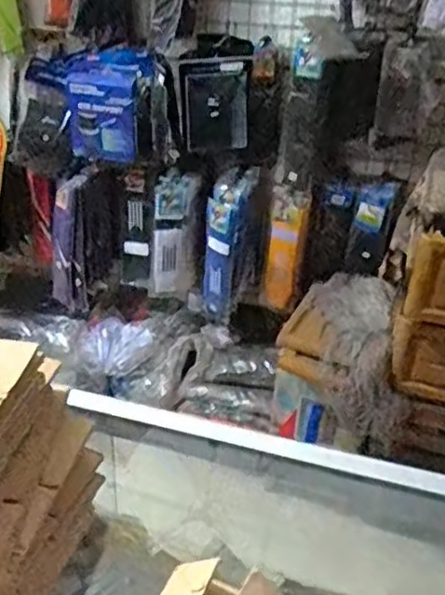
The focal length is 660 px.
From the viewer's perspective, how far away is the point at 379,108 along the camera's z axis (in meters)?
1.65

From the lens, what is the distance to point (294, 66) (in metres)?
1.62

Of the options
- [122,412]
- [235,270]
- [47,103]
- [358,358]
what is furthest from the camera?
[235,270]

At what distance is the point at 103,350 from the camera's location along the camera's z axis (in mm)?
2083

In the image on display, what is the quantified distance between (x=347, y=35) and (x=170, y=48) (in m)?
0.44

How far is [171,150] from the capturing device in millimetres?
1847

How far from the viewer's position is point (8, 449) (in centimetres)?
45.1

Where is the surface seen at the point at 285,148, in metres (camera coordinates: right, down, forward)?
(0.161, -0.387, 1.735)

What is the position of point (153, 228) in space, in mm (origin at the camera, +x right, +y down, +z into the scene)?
(-201, -197, 1887)

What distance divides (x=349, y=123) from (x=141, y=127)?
53.9cm

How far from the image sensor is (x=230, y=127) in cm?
174.3

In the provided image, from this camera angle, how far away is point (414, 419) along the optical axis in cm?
165.1

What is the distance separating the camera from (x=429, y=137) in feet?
5.52

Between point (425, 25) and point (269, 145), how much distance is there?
464 mm

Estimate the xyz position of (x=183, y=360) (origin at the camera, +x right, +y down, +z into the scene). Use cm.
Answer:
(-11.9, 19.0, 199.0)

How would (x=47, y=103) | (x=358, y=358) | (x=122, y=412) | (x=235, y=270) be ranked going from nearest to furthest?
1. (x=122, y=412)
2. (x=358, y=358)
3. (x=47, y=103)
4. (x=235, y=270)

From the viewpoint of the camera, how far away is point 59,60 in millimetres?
1761

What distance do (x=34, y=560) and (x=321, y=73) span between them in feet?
4.65

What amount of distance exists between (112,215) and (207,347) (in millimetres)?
485

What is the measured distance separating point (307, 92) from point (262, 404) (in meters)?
0.87

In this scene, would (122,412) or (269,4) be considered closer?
(122,412)

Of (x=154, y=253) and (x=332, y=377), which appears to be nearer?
(x=332, y=377)
